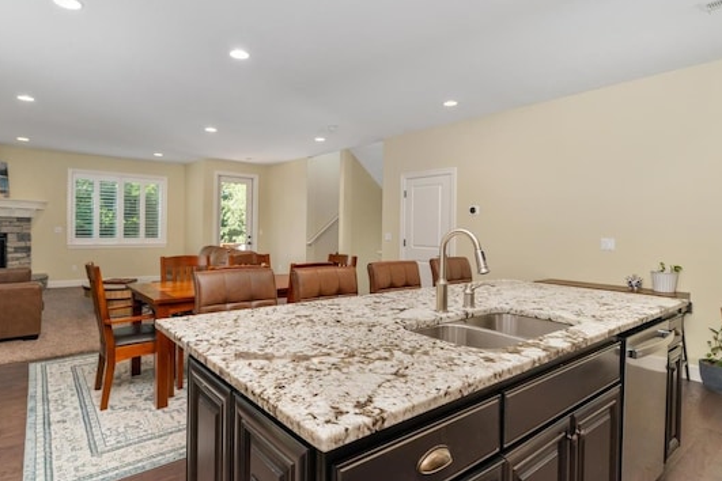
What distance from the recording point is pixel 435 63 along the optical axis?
3.37 meters

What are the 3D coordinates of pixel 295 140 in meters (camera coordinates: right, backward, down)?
(-1.05, -6.32, -1.59)

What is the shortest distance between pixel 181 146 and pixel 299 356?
21.9ft

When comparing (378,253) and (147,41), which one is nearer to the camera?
(147,41)

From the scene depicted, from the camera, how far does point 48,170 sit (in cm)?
736

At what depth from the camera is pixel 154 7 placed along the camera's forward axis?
2448 mm

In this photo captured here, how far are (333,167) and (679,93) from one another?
5725 millimetres

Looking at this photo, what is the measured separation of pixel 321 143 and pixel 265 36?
11.9 feet

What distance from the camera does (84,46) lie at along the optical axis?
2987 millimetres

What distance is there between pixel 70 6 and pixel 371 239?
18.5 feet

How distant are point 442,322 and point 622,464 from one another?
0.91 metres

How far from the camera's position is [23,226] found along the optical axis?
22.9ft

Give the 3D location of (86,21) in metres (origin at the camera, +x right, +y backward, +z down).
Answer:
(-1.87, -2.60, -1.49)

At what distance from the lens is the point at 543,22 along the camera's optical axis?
107 inches

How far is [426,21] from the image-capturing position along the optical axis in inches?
105

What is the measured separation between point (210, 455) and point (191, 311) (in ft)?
6.75

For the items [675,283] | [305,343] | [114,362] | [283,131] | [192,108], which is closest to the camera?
[305,343]

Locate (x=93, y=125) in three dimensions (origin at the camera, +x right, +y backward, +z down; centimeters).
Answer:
(-377, -542, -161)

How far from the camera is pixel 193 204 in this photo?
335 inches

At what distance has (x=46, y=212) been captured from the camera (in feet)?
24.2

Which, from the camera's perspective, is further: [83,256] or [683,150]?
[83,256]

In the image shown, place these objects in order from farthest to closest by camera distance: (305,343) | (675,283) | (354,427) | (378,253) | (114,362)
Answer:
(378,253) > (675,283) > (114,362) > (305,343) > (354,427)

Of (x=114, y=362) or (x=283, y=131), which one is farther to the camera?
(x=283, y=131)
